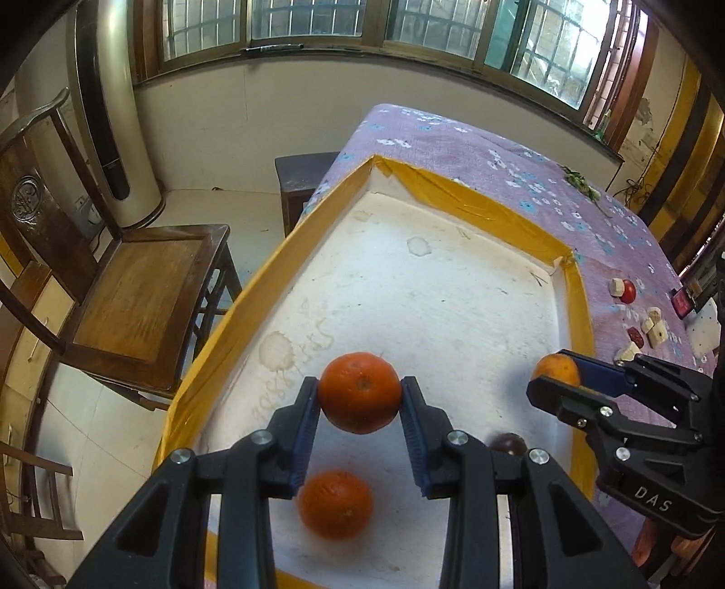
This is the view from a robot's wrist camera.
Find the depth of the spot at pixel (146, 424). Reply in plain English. The distance between the lens and the spot at pixel (146, 424) is 0.733 m.
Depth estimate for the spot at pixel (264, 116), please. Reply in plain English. The camera sees the spot at pixel (264, 116) at a depth of 1.058 m.
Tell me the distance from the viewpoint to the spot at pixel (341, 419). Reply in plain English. From the viewpoint of this photo, the spot at pixel (341, 419) is 0.104 m away.
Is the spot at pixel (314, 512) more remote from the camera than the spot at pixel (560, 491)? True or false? True.
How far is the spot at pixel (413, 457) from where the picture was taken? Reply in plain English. The depth of the spot at pixel (413, 457) is 0.080 m.
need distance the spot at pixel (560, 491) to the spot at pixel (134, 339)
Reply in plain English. Taking depth into account, the spot at pixel (560, 491) and the spot at pixel (134, 339) are 0.629 m apart.
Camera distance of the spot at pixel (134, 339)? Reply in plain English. The camera's distance to the spot at pixel (134, 339) comes out to 0.425 m.
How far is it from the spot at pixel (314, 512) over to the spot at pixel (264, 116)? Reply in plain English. Measured point to point, the spot at pixel (314, 512) and the spot at pixel (264, 116) are 1.482 m apart.
